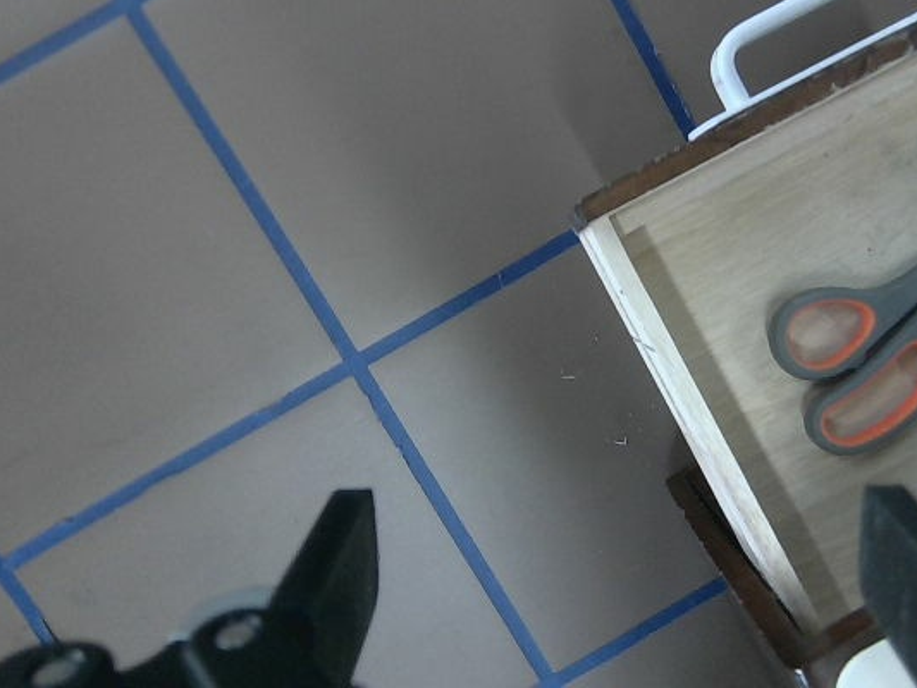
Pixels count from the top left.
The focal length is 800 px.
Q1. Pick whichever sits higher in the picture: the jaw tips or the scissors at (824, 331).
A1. the scissors at (824, 331)

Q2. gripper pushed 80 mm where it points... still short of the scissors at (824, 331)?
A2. yes

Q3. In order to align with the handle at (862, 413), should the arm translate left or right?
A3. right

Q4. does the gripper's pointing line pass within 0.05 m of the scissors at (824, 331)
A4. no

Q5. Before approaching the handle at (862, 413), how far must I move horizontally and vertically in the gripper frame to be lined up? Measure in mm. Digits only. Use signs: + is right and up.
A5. [128, -25]

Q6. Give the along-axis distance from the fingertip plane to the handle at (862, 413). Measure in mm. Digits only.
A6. 198

